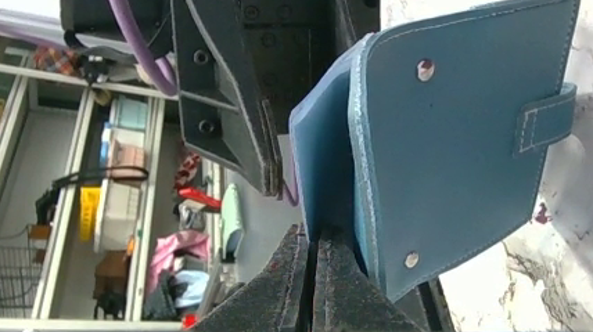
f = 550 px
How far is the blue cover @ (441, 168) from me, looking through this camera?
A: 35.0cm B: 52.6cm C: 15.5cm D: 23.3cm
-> C
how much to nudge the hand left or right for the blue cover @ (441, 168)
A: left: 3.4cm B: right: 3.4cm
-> B
